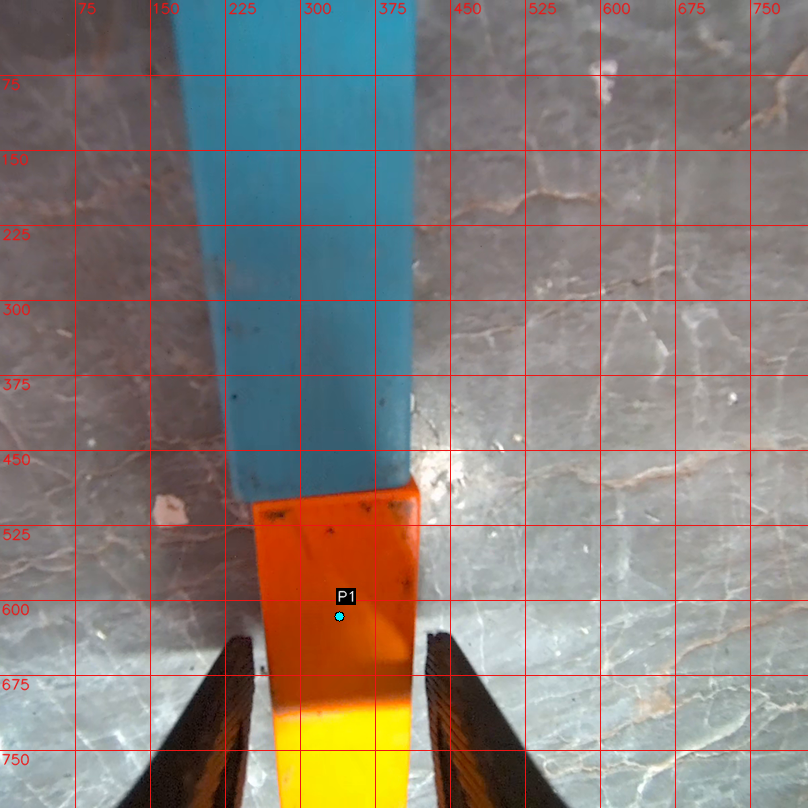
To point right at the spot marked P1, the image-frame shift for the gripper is up.
